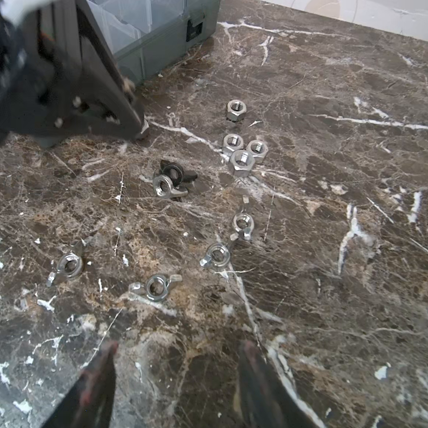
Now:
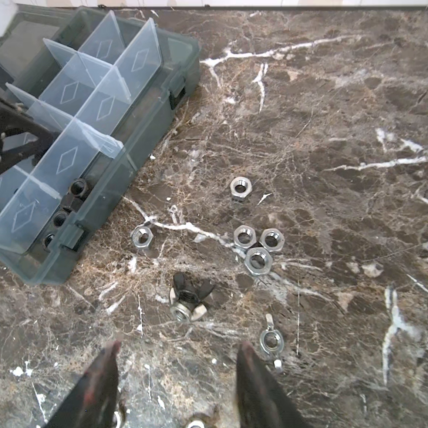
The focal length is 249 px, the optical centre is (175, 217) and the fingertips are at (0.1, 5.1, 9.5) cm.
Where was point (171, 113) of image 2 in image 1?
[185, 45]
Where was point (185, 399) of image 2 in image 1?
[150, 260]
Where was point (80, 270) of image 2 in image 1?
[69, 143]
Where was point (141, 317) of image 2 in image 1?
[121, 189]
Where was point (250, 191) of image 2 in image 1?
[244, 112]
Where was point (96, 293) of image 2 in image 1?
[80, 163]
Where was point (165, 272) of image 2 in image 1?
[153, 159]
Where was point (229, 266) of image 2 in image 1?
[214, 166]
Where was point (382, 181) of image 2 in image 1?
[354, 131]
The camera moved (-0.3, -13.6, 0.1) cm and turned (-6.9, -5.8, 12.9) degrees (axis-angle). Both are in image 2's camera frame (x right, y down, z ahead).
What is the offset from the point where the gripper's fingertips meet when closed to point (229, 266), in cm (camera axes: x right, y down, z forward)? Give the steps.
Match in image 1: (214, 166)
Lens distortion: small
Corrected for the turn = (214, 166) rotated by (6.9, 5.8, -12.9) degrees = (225, 122)
Disparity in y = 122 - 266 = -144 px
Pixels from centre = 122 - 217 = -95 px
Depth = (focal length * move down - pixels from centre * move ahead) / disparity = (249 * (-13.6) - (-95) * 0.1) / (-144) = (-3386.4 - (-9.5)) / (-144) = -3376.9 / (-144) = 23.5 cm
Right of the camera ≈ 5.1 cm
Down from the camera ≈ 4.3 cm
Offset = (right, down, depth) - fingertips = (5.1, 4.3, 23.5) - (0.1, 5.1, 9.5) = (5.0, -0.8, 14.0) cm
Would the fingertips close on that exact spot? no
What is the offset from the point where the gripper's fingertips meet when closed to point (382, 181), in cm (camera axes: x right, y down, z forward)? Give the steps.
Match in image 1: (354, 131)
Lens distortion: small
Corrected for the turn = (354, 131) rotated by (6.9, 5.8, -12.9) degrees = (377, 39)
Disparity in y = 39 - 181 = -142 px
Pixels from centre = 39 - 217 = -178 px
Depth = (focal length * move down - pixels from centre * move ahead) / disparity = (249 * (-13.6) - (-178) * 0.1) / (-142) = (-3386.4 - (-17.8)) / (-142) = -3368.6 / (-142) = 23.7 cm
Right of the camera ≈ 19.8 cm
Down from the camera ≈ -3.2 cm
Offset = (right, down, depth) - fingertips = (19.8, -3.2, 23.7) - (0.1, 5.1, 9.5) = (19.7, -8.3, 14.2) cm
Would the fingertips close on that exact spot? no
